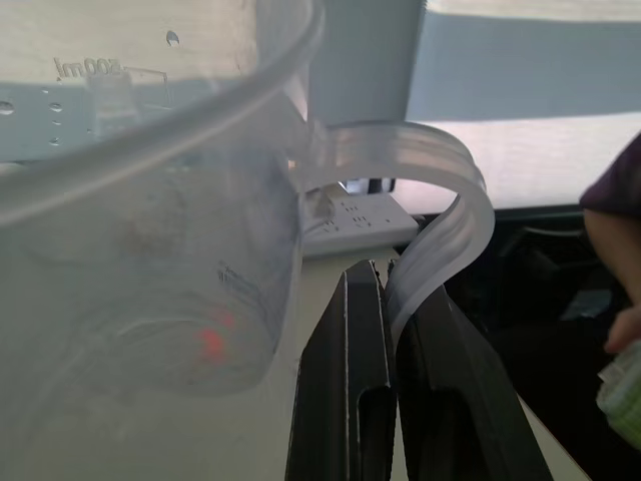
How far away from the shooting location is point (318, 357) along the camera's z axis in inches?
2.60

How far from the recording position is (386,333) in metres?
0.067

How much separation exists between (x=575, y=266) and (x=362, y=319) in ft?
3.103

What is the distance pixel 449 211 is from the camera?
2.98 inches

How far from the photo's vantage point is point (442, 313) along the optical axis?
2.71 inches

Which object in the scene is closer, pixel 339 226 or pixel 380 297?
pixel 380 297

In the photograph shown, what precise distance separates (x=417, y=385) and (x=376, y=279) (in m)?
0.020

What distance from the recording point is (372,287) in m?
0.074

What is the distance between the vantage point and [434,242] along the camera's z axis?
75 mm

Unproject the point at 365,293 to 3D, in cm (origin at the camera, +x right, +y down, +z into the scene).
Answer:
(0.9, 1.0, 7.3)

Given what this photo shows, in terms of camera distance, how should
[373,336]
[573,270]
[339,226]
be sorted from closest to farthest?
[373,336]
[339,226]
[573,270]

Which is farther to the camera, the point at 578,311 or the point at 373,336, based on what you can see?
the point at 578,311

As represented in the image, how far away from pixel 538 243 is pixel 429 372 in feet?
3.007

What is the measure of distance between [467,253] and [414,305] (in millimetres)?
14

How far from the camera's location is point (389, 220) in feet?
1.751

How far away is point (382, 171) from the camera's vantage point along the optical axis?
7.1 centimetres

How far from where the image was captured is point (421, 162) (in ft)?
0.226

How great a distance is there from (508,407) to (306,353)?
3.2cm

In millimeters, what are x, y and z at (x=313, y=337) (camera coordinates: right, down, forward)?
(-1, 18, 71)

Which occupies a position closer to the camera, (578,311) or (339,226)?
(339,226)

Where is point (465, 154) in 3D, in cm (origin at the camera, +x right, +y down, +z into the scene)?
(2.7, -1.5, 7.3)

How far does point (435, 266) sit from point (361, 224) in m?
0.441

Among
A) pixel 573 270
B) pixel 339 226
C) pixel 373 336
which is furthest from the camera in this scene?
pixel 573 270
